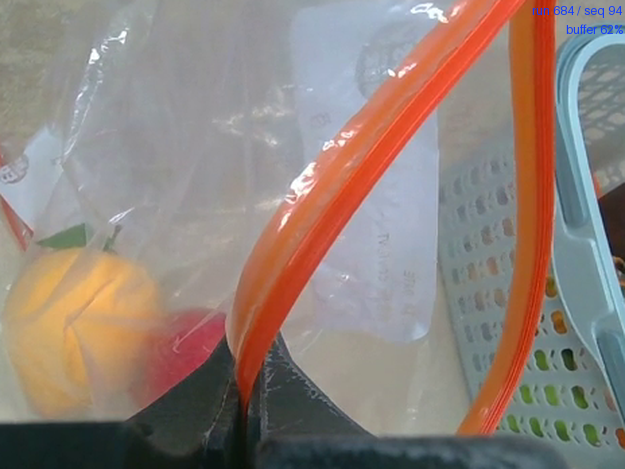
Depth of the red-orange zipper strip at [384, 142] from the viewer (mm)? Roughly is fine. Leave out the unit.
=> 97
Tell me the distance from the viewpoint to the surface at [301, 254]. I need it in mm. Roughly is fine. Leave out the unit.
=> 94
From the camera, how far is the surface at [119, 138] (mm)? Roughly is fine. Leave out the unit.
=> 352
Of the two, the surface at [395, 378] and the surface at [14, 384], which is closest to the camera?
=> surface at [14, 384]
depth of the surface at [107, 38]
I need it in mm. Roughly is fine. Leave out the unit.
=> 377
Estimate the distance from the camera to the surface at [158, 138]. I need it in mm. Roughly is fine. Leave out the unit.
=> 359
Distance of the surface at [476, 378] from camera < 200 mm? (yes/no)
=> No.
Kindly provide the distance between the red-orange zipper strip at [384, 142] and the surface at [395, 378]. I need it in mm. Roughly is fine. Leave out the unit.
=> 335
